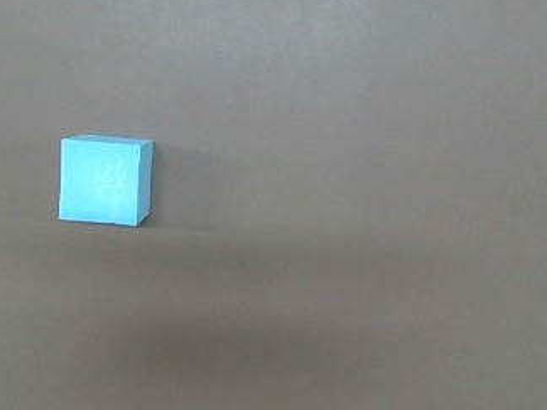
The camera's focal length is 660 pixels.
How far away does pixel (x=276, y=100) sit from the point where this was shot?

0.523 m

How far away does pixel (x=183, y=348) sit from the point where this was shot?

0.553 m

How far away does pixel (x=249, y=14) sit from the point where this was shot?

0.511 m

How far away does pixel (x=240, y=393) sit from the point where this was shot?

0.560 m

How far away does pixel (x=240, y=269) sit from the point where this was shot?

0.544 m

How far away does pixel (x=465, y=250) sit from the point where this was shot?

0.547 m

